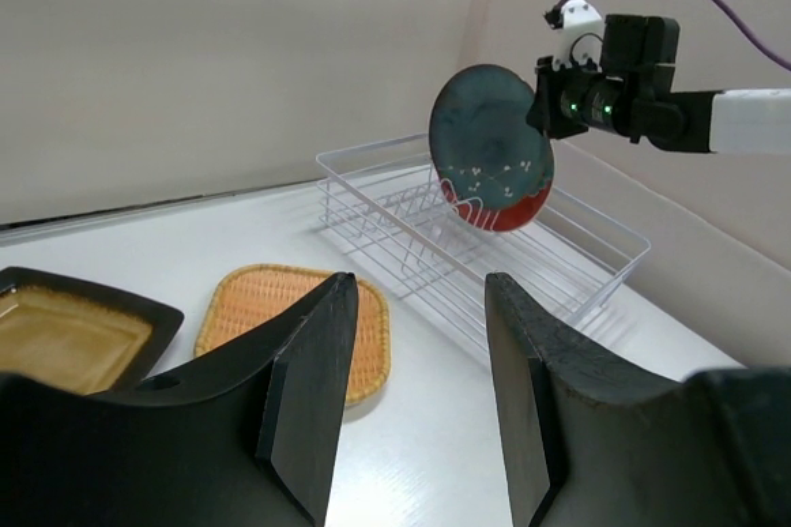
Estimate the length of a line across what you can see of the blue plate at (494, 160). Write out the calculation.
True size ≈ 20.7 cm
Edge pixels: (465, 70), (508, 207)
Apparent size = √((508 − 465)² + (207 − 70)²) = 144 px
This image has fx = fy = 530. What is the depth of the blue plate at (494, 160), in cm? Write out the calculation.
Distance = focal length × true size ÷ apparent size = 530 × 20.7 ÷ 144 = 76.2 cm
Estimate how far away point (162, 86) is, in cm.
67.3
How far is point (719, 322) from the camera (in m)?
0.829
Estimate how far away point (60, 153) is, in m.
0.628
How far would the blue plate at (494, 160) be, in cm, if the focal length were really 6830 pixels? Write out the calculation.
Distance = focal length × true size ÷ apparent size = 6830 × 20.7 ÷ 144 = 981.8 cm
